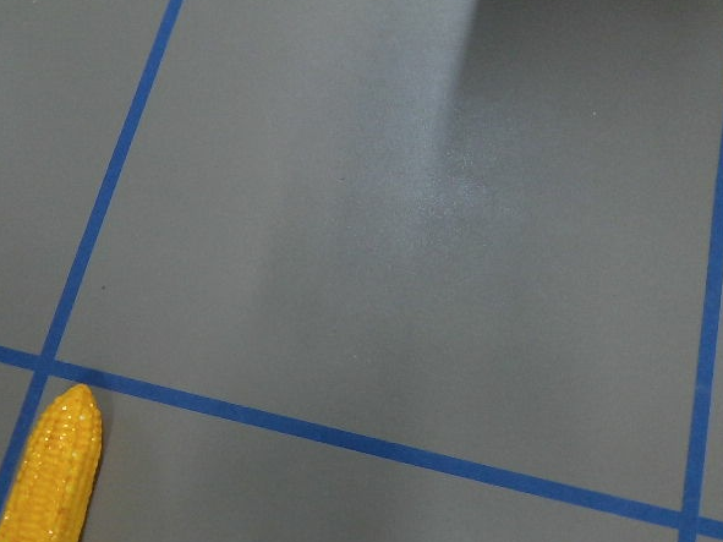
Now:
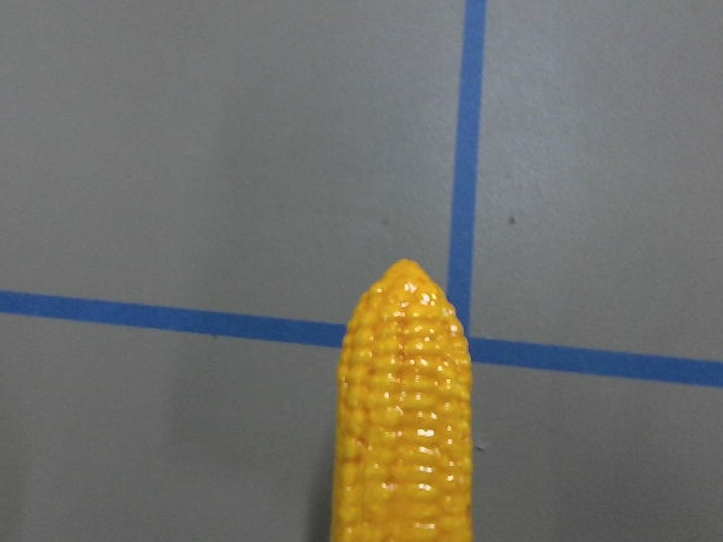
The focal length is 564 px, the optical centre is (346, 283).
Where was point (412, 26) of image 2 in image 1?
[77, 141]
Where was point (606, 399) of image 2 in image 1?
[123, 410]
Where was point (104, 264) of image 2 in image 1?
out of view
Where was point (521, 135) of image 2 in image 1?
[125, 229]
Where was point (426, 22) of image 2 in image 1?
[86, 139]
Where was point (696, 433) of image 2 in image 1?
[172, 438]
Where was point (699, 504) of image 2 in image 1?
[160, 481]
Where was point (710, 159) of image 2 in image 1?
[237, 263]
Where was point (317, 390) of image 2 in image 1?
out of view
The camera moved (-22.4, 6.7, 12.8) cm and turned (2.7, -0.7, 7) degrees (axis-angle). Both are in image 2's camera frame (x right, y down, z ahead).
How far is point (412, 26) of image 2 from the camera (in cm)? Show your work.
In image 1: (77, 141)
Lens distortion: small
With the camera's turn undone = (77, 141) rotated by (-2.7, 0.7, -7) degrees = (74, 202)
Parallax in x = 74 - 412 = -338 px
Pixels from centre = 74 - 346 = -272 px
Depth = (focal length × move right - pixels from centre × move ahead) / parallax = (564 × (-22.4) - (-272) × 12.8) / (-338) = (-12633.6 - (-3481.6)) / (-338) = -9152 / (-338) = 27.1 cm
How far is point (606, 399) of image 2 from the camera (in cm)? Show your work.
In image 1: (123, 410)
Lens distortion: small
With the camera's turn undone = (123, 410) rotated by (-2.7, 0.7, -7) degrees = (147, 464)
Parallax in x = 147 - 606 = -459 px
Pixels from centre = 147 - 346 = -199 px
Depth = (focal length × move right - pixels from centre × move ahead) / parallax = (564 × (-22.4) - (-199) × 12.8) / (-459) = (-12633.6 - (-2547.2)) / (-459) = -10086.4 / (-459) = 22.0 cm
